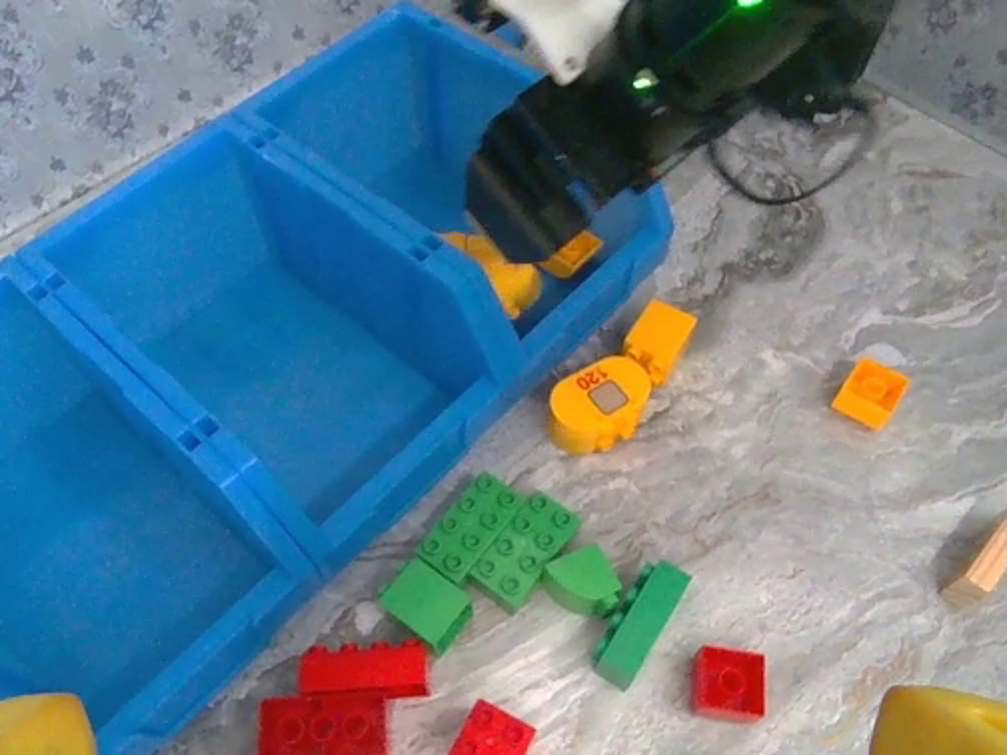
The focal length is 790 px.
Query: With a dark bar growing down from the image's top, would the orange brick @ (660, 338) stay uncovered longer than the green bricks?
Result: No.
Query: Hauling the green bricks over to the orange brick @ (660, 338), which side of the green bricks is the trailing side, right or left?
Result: Left.
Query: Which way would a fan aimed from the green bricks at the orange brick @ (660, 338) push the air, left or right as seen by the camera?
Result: Right.
